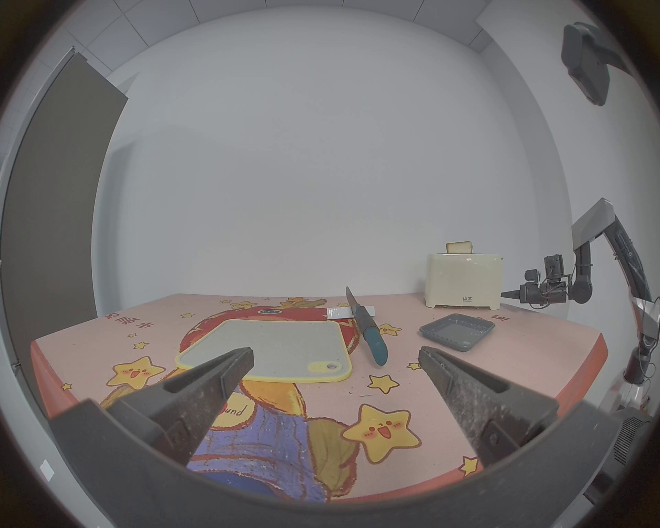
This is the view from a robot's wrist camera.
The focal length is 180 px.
[request] Depth of the cutting board at (275, 348) from the viewer? Round it. Don't use digits.
[reply] twenty-seven centimetres
[request] Which one's nearer, pixel (358, 342) or pixel (354, 165)?
[reply] pixel (358, 342)
[request] What is the true 3D distance from pixel (354, 165) to the cutting board at (275, 348)? Round it. Don't use digits.
[reply] sixty-six centimetres
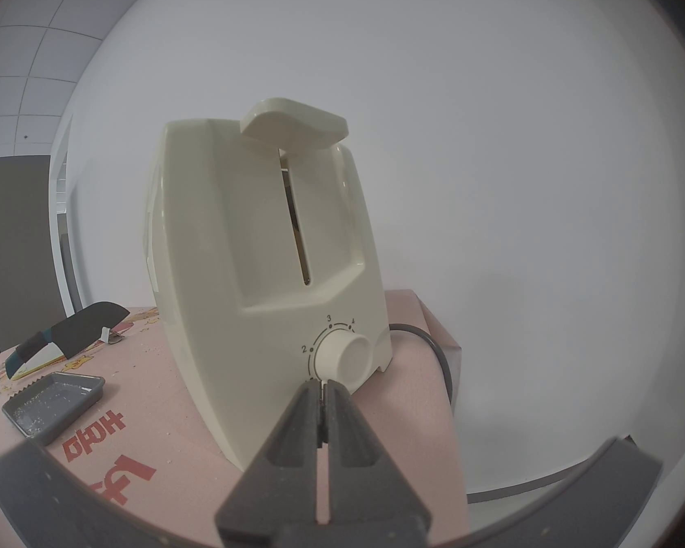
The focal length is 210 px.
[request] Depth of the dial at (340, 354) from the viewer? Round it. Don't use digits.
[reply] nine centimetres
[request] Which one's nearer, pixel (234, 391) or pixel (400, 114)?
[reply] pixel (234, 391)
[request] What is the true 3D distance from the dial at (340, 354) to pixel (348, 186)? Round it. Don't use digits.
[reply] ten centimetres
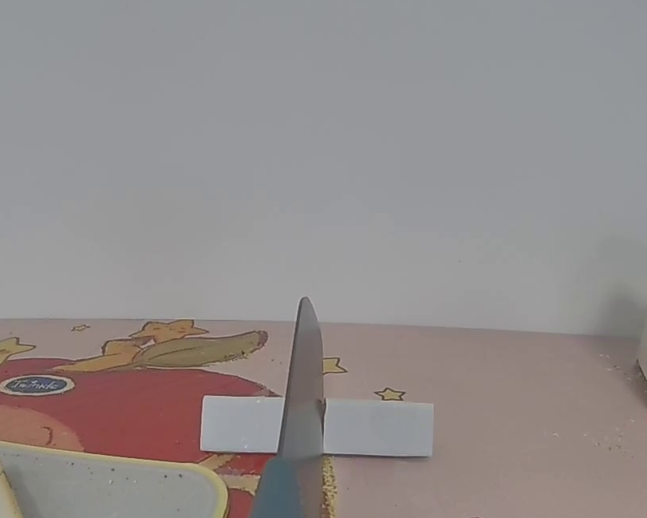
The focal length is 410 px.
[request] Depth of pixel (542, 45) from the viewer? Round it. Don't use digits.
[reply] thirty-nine centimetres
[request] Which one's nearer, pixel (174, 72) or the white block at (381, 427)?
[reply] the white block at (381, 427)
[request] What is the true 3D distance from pixel (52, 154) to the white block at (381, 427)? Round it. Don't use digits.
[reply] forty-three centimetres
